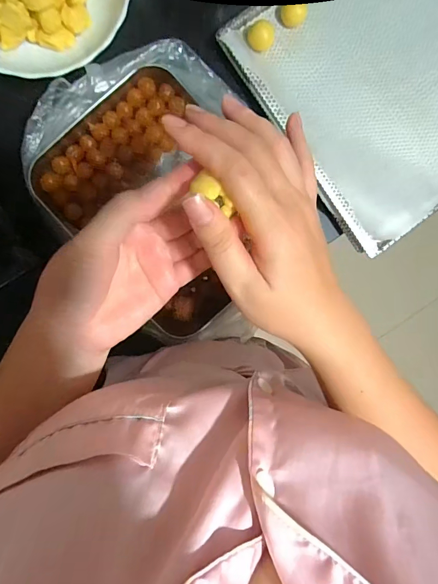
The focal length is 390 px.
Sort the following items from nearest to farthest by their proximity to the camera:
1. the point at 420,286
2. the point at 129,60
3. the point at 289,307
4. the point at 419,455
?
the point at 289,307 < the point at 419,455 < the point at 129,60 < the point at 420,286

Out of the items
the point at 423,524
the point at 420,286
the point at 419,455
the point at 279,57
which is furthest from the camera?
the point at 420,286

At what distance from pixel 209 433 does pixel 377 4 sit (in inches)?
20.39

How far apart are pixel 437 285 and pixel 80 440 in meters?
1.61

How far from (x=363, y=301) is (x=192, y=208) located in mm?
1604

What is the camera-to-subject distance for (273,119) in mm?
444

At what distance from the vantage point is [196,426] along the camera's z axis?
21.4 centimetres

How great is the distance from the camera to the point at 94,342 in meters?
0.25

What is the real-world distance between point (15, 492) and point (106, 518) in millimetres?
42

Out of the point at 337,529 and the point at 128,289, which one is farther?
the point at 128,289

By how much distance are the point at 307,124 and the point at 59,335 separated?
375mm

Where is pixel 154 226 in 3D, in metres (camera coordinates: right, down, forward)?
(-0.042, -0.043, 0.254)

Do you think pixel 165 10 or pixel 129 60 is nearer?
pixel 129 60

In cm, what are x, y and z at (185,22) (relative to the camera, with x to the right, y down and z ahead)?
(-4.0, -32.1, 46.5)

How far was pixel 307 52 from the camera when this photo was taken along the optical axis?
0.45 meters

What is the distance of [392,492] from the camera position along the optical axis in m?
0.18

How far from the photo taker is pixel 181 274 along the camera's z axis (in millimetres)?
265

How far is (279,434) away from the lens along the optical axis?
0.21 m

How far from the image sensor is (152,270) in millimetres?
263

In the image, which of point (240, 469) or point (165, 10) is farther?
point (165, 10)

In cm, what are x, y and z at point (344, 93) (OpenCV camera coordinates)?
(14.9, -23.6, 46.3)

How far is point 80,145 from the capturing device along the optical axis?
1.381ft

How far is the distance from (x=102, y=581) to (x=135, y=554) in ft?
0.05
